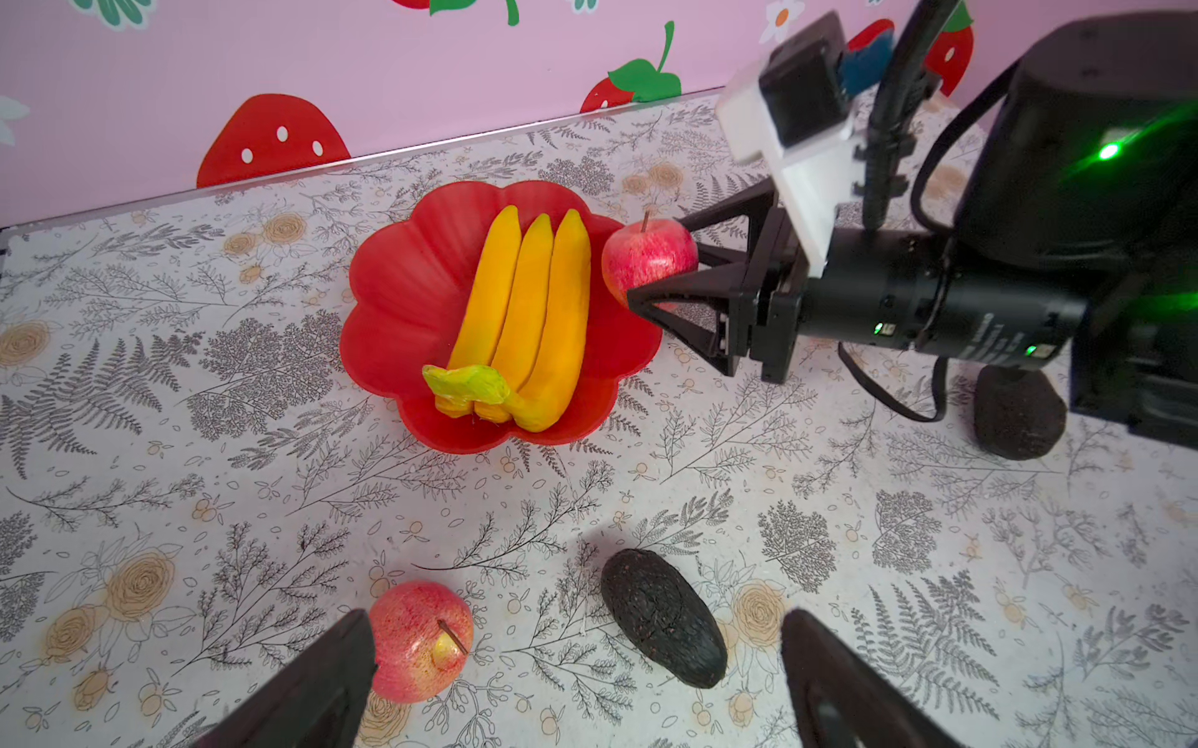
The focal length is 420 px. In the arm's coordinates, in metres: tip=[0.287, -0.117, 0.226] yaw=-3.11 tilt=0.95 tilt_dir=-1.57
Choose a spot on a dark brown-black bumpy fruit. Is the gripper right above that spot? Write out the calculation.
Dark brown-black bumpy fruit: at (662, 619)
Where the gripper would land: (565, 631)
Error right in the image ≈ 0.057 m
Error up in the image ≈ 0.005 m
Image right, in the arm's axes = (cos(yaw), sin(yaw)) = (cos(-3.11), sin(-3.11)) = (-1.000, -0.032)
Image up, in the arm's axes = (-sin(yaw), cos(yaw)) = (0.032, -1.000)
Move = error right × image right + error up × image up = 0.057 × (-1.000, -0.032) + 0.005 × (0.032, -1.000) = (-0.057, -0.007) m
New position = tip + move = (0.287, -0.117) + (-0.057, -0.007) = (0.230, -0.124) m
Distance to move = √((-0.057)² + (-0.007)²) = 0.057 m
Lined up (within 0.02 m)? 0.057 ≥ 0.02, so no
